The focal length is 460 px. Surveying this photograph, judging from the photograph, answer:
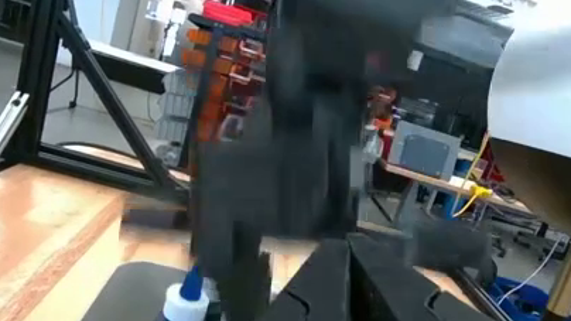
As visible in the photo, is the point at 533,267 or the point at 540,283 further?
the point at 533,267

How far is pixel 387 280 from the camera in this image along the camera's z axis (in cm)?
7.8

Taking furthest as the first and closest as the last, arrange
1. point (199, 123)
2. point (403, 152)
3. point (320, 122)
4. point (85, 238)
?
point (199, 123) → point (403, 152) → point (85, 238) → point (320, 122)

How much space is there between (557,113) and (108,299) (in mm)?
322

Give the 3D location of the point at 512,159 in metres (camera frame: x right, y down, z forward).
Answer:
(0.153, -0.001, 0.301)

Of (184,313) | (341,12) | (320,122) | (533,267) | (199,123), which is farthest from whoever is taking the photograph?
(533,267)

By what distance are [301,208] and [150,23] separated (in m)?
4.85

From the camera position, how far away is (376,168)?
2435 mm

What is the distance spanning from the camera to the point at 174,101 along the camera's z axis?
9.063 feet

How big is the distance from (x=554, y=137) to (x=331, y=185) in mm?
170

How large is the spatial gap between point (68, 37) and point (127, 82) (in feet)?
12.76

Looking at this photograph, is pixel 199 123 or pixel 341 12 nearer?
pixel 341 12

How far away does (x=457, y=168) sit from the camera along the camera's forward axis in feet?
8.31

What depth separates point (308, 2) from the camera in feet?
0.51

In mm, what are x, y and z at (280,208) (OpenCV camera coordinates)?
(-2, 17, 164)

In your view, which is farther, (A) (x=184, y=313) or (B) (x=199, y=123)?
(B) (x=199, y=123)

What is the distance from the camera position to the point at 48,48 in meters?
0.68

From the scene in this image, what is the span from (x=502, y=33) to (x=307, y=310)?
5.07 meters

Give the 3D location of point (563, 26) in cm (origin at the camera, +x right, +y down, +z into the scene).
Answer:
(17.0, -8.2, 27.4)

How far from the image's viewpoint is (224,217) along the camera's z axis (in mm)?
170

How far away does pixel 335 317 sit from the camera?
0.07m

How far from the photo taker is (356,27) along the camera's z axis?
0.16 metres

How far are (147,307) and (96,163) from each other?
0.45 metres
